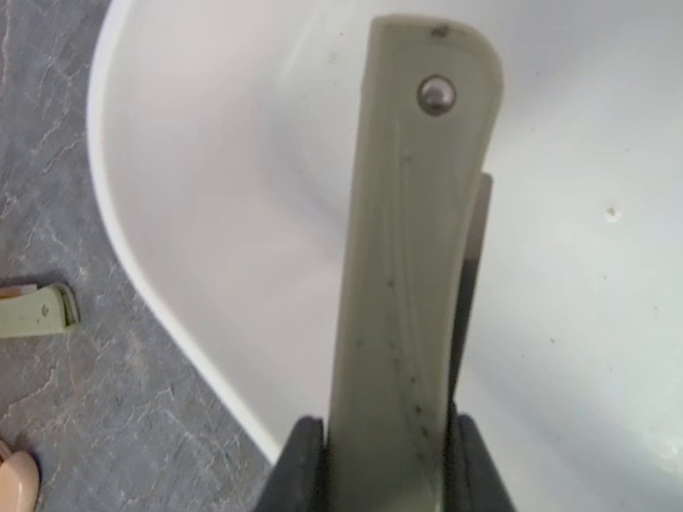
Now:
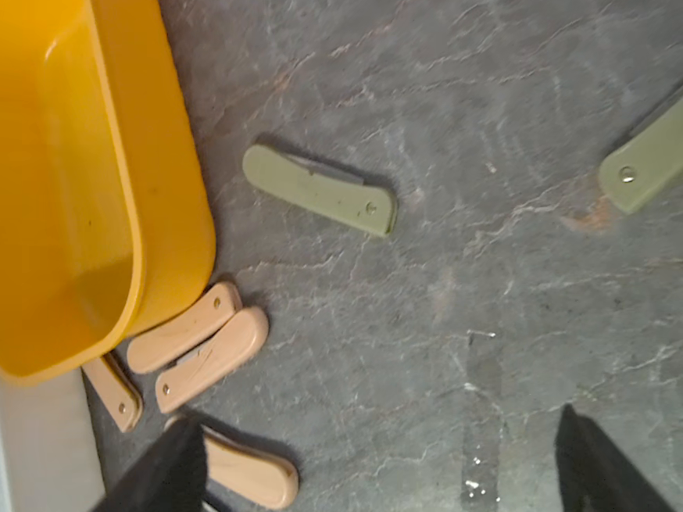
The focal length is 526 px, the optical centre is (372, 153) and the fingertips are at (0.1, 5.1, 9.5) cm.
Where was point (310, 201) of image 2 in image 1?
[5, 329]
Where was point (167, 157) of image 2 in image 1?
out of view
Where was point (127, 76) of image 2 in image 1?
out of view
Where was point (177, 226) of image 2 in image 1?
out of view
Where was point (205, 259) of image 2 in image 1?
out of view
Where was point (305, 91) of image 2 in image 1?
out of view
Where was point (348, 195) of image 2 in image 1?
[26, 308]
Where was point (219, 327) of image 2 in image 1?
out of view
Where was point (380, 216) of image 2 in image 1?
[55, 314]
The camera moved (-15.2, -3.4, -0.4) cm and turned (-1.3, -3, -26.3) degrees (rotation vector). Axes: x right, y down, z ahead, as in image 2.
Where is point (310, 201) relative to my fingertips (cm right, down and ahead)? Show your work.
In image 1: (5, 329)
Lens distortion: small
Without the rotation = (5, 329) rotated by (1.3, 3, 26.3) degrees = (10, 143)
Shift in x = 10 - 310 = -300 px
Pixels from centre = 10 - 372 = -362 px
Depth = (focal length × move right - pixels from centre × move ahead) / shift = (526 × (-15.2) - (-362) × (-0.4)) / (-300) = (-7995.2 - 144.8) / (-300) = -8140 / (-300) = 27.1 cm
Right of the camera ≈ -3.2 cm
Down from the camera ≈ 2.3 cm
From the fingertips = (right, down, depth) - fingertips = (-3.2, 2.3, 27.1) - (0.1, 5.1, 9.5) = (-3.3, -2.8, 17.6) cm
Between the fingers? no
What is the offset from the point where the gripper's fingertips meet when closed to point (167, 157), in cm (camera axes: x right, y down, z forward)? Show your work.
In image 1: out of view, so can't triangulate
Depth by eye ≈ 29.4 cm
Right of the camera = (x - centre x) × depth / focal length = (167 - 372) × 29.4 / 526 = -11.5 cm
Down from the camera = (y - centre y) × depth / focal length = (157 - 153) × 29.4 / 526 = 0.2 cm
From the fingertips = (right, down, depth) - fingertips = (-11.5, 0.2, 29.4) - (0.1, 5.1, 9.5) = (-11.6, -4.9, 19.9) cm
Between the fingers? no
